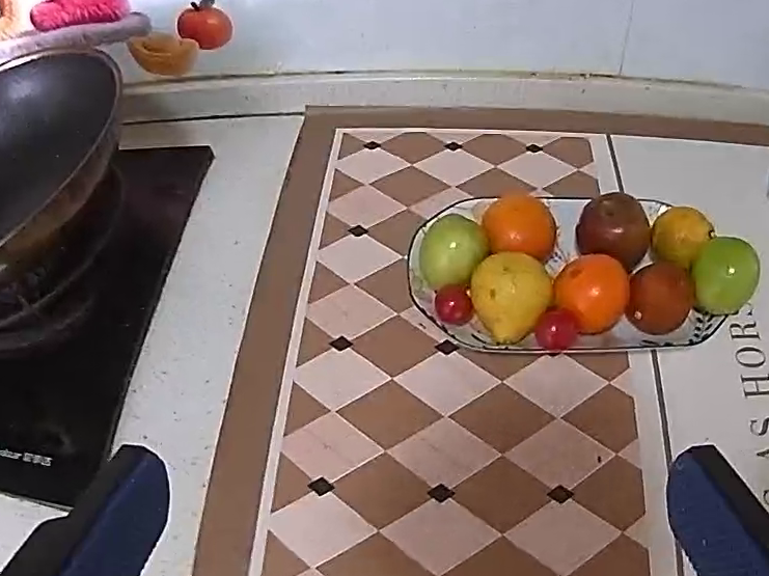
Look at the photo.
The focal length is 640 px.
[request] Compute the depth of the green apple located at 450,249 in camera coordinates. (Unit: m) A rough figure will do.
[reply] roughly 0.48 m
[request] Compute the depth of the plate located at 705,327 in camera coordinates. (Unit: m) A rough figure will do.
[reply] roughly 0.47 m
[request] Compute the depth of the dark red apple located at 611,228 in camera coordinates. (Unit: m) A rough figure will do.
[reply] roughly 0.49 m
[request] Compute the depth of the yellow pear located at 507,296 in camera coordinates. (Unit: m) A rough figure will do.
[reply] roughly 0.45 m
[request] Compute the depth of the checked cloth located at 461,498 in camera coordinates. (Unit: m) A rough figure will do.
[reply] roughly 0.42 m
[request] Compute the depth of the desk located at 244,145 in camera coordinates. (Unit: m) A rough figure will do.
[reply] roughly 0.66 m
